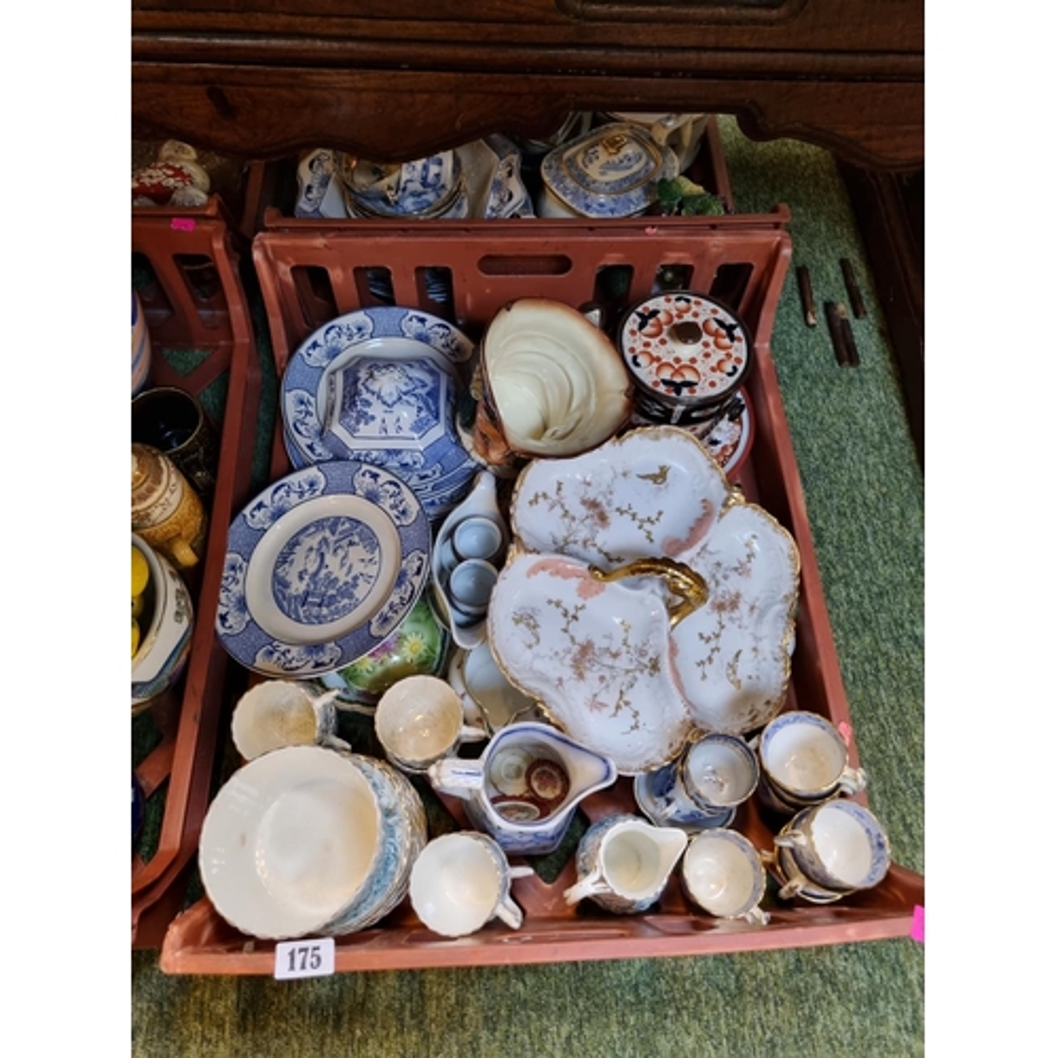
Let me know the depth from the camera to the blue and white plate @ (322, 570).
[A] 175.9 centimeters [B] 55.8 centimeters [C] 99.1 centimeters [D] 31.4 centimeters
C
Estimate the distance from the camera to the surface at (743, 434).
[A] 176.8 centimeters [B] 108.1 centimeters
B
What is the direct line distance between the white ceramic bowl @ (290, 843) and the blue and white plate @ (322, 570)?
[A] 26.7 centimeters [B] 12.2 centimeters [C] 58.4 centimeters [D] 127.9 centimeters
A
